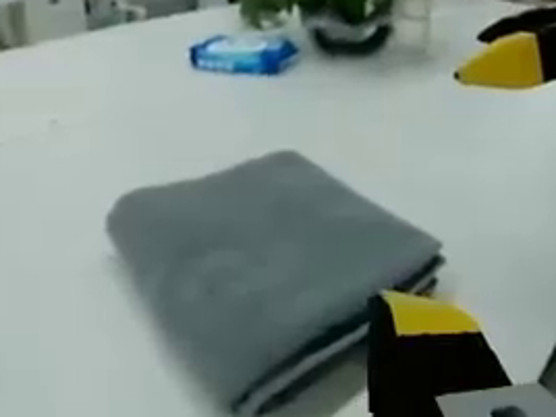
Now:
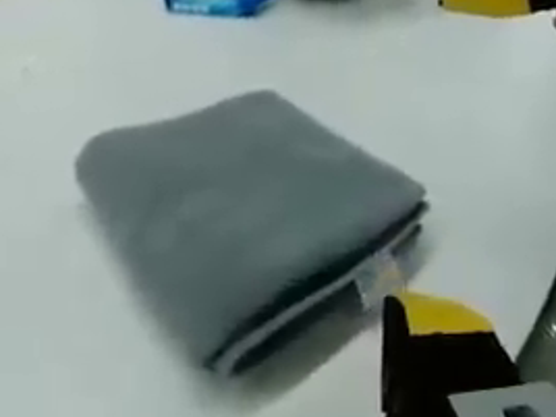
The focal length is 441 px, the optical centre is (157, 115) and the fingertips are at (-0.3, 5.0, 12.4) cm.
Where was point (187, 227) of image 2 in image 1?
[213, 280]
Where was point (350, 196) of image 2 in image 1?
[368, 251]
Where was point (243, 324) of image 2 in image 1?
[268, 371]
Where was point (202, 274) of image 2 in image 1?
[227, 325]
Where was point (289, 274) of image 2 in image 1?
[310, 324]
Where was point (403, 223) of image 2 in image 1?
[419, 276]
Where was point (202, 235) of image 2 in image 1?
[227, 288]
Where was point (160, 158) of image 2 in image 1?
[189, 216]
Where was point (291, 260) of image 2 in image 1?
[312, 311]
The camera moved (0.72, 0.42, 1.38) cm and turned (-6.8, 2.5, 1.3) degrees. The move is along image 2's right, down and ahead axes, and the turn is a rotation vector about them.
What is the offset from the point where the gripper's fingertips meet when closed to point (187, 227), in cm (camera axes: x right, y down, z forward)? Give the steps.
Match in image 1: (213, 280)
Lens distortion: small
Without the rotation = (213, 280) rotated by (6.8, -2.5, -1.3) degrees = (195, 221)
Disparity in x = 195 − 187 = 8 px, too small to triangulate
Depth ≈ 23.6 cm
Right of the camera = (x − centre x) × depth ÷ focal length = (187 − 157) × 23.6 ÷ 441 = 1.6 cm
Down from the camera = (y − centre y) × depth ÷ focal length = (227 − 115) × 23.6 ÷ 441 = 6.0 cm
From the fingertips = (right, down, depth) − fingertips = (1.6, 6.0, 23.6) − (-0.3, 5.0, 12.4) = (1.9, 1.0, 11.2) cm
Between the fingers? no
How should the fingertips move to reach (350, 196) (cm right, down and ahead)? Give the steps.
Match in image 1: (368, 251)
Lens distortion: too large to triangulate
Depth ≈ 23.3 cm
Right of the camera ≈ 11.1 cm
Down from the camera ≈ 4.6 cm
From the fingertips = (right, down, depth) − fingertips = (11.1, 4.6, 23.3) − (-0.3, 5.0, 12.4) = (11.4, -0.4, 10.9) cm
Between the fingers? no
